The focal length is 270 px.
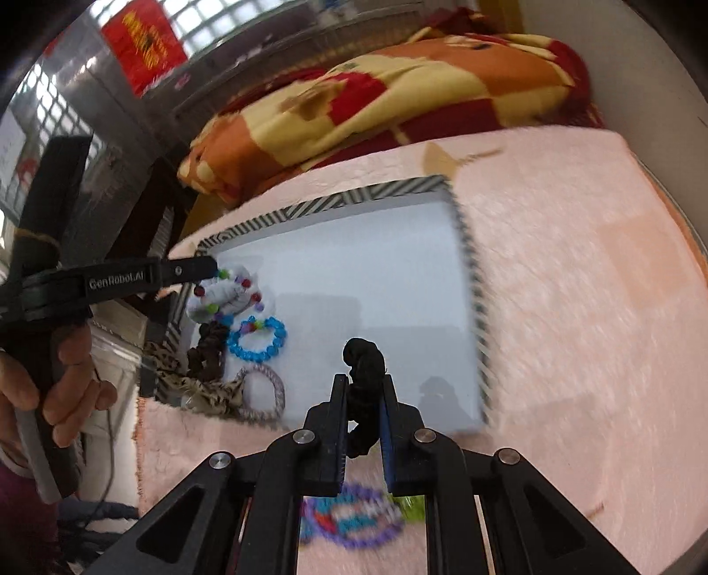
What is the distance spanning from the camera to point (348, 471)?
185mm

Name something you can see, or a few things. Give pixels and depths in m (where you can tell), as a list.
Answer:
- blue bead bracelet (259,341)
- brown scrunchie (210,350): 0.252 m
- pink hair tie (266,394)
- black scrunchie (364,354): 0.115 m
- purple bead bracelet (350,522)

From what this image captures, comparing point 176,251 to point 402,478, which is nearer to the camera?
point 402,478

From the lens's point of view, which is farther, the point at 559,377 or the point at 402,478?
the point at 559,377

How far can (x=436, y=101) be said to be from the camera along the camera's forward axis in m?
0.242

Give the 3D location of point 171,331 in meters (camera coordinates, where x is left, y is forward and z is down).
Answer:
(0.225, 0.274, 0.023)

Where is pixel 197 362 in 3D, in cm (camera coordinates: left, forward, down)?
(17.4, 25.9, 5.5)

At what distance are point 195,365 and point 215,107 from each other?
589mm

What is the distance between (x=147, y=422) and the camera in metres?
0.275

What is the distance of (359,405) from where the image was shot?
0.364 feet

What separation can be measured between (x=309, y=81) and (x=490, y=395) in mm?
507

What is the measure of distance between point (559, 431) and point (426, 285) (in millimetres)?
164

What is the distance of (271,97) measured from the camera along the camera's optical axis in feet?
1.113

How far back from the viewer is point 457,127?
0.271 metres

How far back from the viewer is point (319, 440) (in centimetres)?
7.2

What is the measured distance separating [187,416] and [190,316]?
116mm

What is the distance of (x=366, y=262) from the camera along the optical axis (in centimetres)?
25.7

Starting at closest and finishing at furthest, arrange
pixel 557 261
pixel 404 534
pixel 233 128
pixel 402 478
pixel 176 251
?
pixel 402 478 → pixel 404 534 → pixel 557 261 → pixel 233 128 → pixel 176 251
